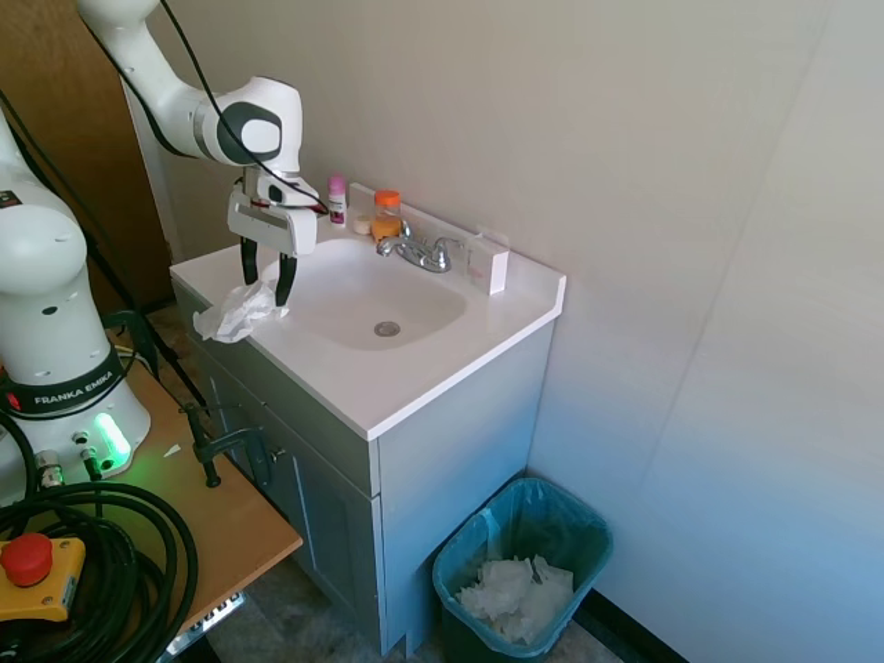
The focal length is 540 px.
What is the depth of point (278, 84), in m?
0.803
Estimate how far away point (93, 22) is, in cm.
63.0
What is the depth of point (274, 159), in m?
0.833
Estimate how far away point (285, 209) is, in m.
0.835
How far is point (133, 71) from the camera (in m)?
0.711
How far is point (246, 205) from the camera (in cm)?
91.3
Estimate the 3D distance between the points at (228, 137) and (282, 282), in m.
0.247
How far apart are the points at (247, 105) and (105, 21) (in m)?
0.182
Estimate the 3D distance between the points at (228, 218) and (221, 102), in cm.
25.2
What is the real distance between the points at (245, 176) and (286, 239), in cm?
11.8
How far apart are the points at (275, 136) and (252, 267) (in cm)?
25.6
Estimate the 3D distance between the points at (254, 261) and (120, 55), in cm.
36.1
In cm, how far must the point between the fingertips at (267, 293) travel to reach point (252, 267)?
5.5
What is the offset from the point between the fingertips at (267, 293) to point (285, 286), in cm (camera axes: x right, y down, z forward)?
4.3, -0.9, -3.9
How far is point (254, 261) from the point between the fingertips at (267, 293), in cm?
6.2
